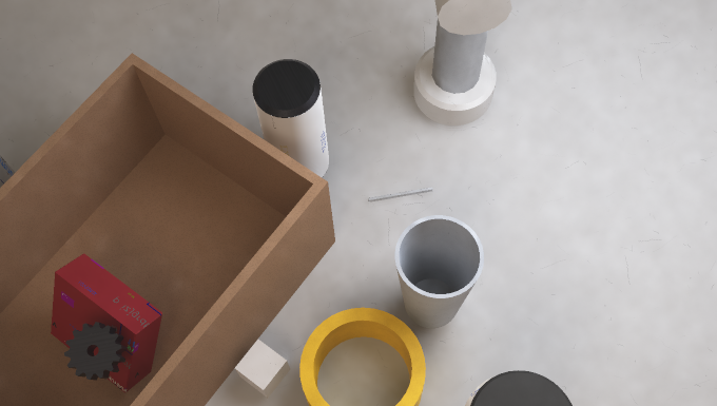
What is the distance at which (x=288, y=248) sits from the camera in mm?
665

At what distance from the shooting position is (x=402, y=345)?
0.691 metres

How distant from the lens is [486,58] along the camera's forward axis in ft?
2.621

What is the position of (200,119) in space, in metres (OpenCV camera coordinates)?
(-0.128, -0.067, 0.706)

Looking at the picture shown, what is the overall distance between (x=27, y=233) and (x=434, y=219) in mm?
333

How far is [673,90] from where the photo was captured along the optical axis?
0.821 meters

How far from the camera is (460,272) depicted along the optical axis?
0.704 meters

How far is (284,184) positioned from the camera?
0.702 metres

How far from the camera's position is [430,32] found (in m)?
0.854

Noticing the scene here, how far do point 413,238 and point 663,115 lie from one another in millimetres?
298

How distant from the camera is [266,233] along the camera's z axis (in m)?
0.767

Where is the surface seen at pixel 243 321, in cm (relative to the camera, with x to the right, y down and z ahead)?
(-8.9, 9.1, 67.0)

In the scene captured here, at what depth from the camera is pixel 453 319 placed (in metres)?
0.735

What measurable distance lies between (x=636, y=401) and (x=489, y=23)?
0.322 m

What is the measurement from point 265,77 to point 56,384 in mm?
306

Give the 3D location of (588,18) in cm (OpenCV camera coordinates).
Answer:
(22.4, -18.0, 85.7)
